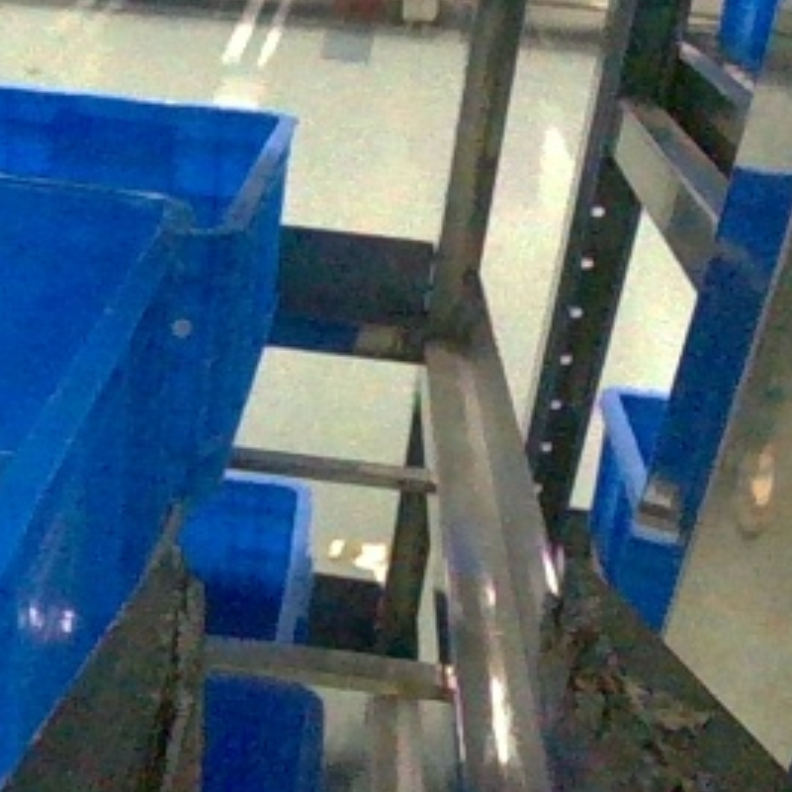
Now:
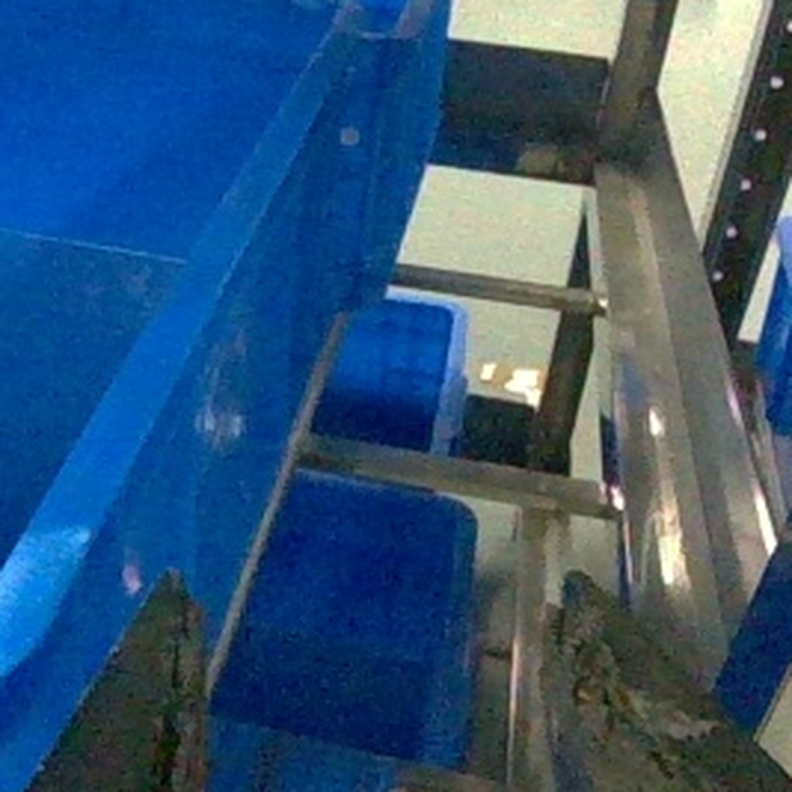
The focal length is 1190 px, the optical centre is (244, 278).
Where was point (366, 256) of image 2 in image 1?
[200, 445]
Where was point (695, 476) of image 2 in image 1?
[523, 651]
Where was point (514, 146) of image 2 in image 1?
[351, 327]
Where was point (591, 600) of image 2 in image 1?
on the gripper
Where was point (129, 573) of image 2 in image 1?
out of view
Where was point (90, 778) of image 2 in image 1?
on the gripper
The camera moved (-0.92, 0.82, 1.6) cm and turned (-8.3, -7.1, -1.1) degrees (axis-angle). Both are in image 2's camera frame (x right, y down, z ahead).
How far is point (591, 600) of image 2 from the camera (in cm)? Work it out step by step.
In image 1: it moves with the camera, so can't triangulate
Depth by eye ≈ 8.9 cm
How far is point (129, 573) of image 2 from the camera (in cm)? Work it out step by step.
In image 1: out of view, so can't triangulate
Depth by eye ≈ 29.1 cm
